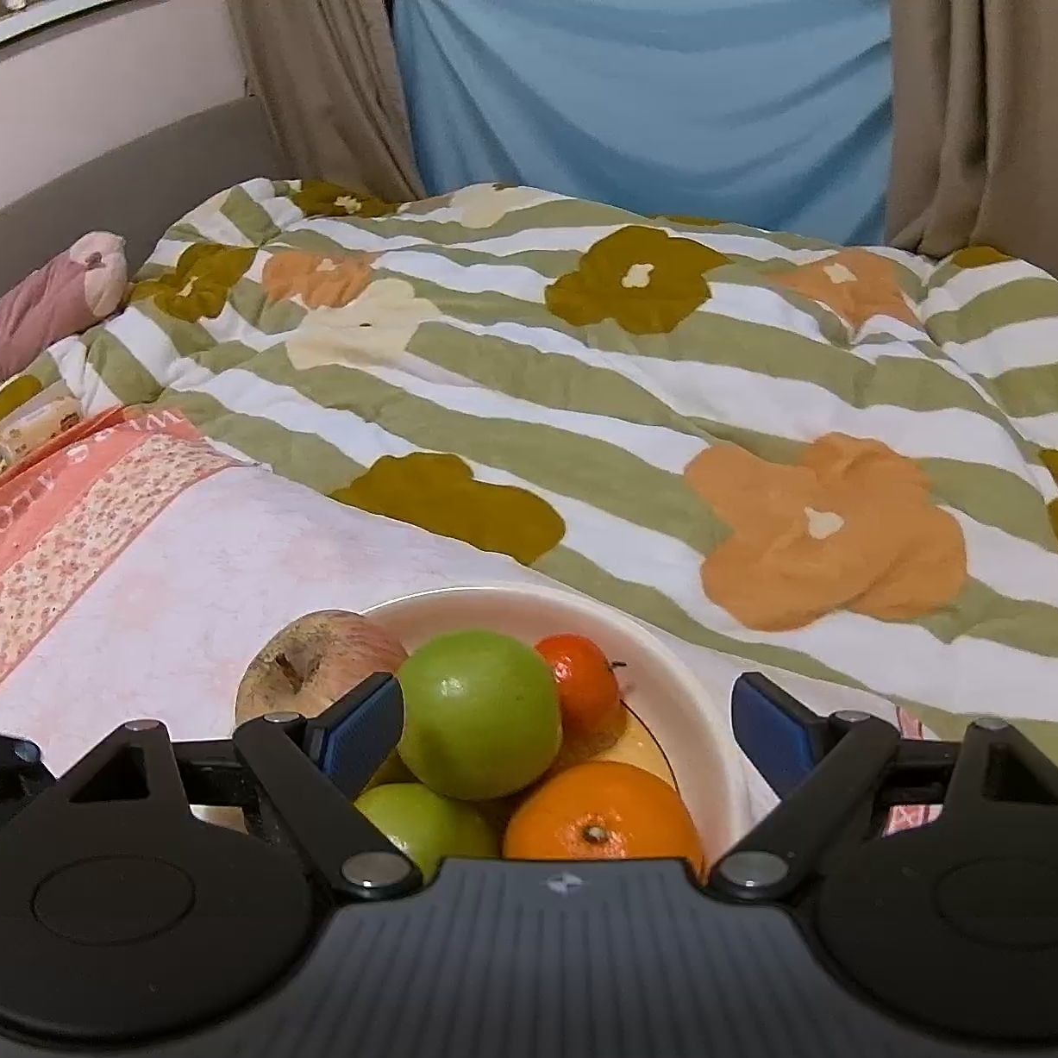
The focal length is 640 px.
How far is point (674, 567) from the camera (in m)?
0.55
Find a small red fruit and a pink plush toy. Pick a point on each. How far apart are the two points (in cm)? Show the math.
Small red fruit: at (588, 691), depth ≈ 22.7 cm
Pink plush toy: at (80, 285), depth ≈ 86.2 cm
Offset in the image plane ≈ 102.5 cm
Depth offset = 86.2 − 22.7 = 63.5 cm
Distance = √(offset in the image plane² + depth offset²) = √(102.5² + 63.5²) = 120.6 cm
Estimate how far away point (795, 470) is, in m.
0.61
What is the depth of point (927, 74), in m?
0.70
